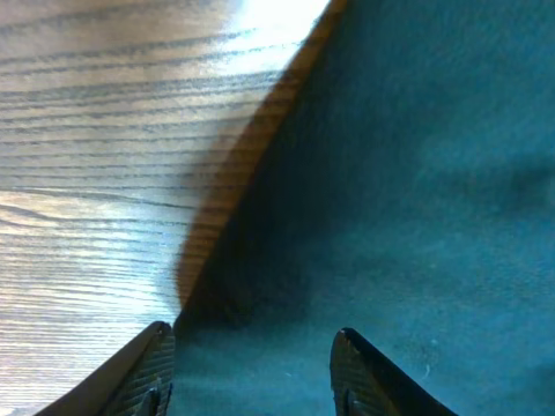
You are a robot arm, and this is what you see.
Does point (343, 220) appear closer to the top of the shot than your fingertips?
yes
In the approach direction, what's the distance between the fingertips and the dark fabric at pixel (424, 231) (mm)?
70
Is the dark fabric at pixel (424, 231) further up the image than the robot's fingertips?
yes
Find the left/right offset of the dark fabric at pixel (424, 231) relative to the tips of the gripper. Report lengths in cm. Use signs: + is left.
-7.3
